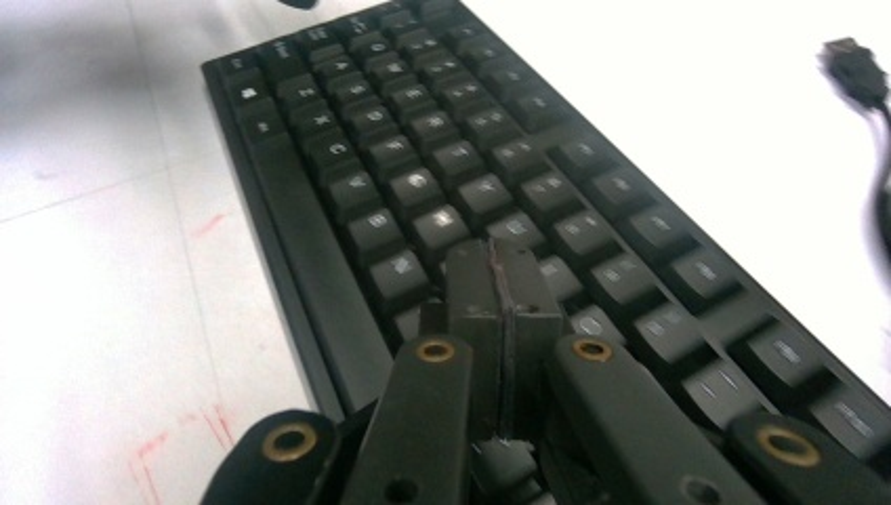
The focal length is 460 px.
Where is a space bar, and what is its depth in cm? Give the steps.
Pixel: (341, 320)
Endpoints: (297, 281), (346, 262)
Size in the image = sqrt((346 - 297)**2 + (281 - 262)**2) = 53 px
True size ~ 1.6 cm
Distance = focal length * true size / size in the image = 460 * 1.6 / 53 = 13.9 cm
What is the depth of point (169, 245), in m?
0.169
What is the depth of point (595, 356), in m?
0.069
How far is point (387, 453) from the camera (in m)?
0.052
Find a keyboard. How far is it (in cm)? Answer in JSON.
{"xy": [412, 148], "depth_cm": 17.4}
